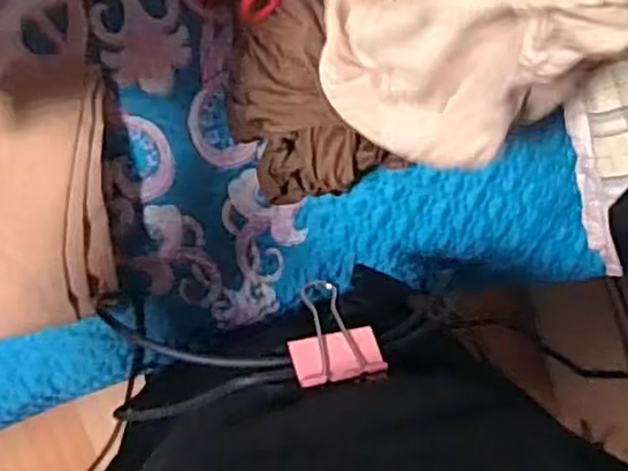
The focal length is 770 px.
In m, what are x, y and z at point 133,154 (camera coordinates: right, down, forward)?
(-0.115, -0.051, 0.497)

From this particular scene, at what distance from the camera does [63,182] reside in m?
0.468

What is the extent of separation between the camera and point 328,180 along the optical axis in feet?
1.554

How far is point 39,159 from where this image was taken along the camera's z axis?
0.469 metres

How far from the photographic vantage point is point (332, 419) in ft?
1.266

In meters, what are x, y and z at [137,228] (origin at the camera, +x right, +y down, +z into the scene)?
(-0.116, -0.004, 0.508)

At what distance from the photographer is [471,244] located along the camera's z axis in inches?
22.14

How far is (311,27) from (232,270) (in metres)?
0.171

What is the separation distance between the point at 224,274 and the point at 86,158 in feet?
0.388

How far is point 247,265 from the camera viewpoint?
520 mm

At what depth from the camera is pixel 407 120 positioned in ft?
1.379

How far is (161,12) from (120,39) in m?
0.032

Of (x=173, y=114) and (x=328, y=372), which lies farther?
(x=173, y=114)

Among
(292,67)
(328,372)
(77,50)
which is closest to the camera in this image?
(328,372)

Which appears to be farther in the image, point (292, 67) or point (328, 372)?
point (292, 67)

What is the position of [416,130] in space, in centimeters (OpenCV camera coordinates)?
(5.6, -5.7, 41.9)

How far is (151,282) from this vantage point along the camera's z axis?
1.702ft

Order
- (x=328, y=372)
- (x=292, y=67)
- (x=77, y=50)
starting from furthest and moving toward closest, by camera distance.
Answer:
(x=77, y=50), (x=292, y=67), (x=328, y=372)

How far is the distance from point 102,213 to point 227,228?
0.080 m

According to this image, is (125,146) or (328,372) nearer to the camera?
(328,372)

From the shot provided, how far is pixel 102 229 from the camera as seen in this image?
18.57 inches

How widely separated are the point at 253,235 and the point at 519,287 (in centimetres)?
21.0

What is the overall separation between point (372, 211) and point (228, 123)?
0.364 feet
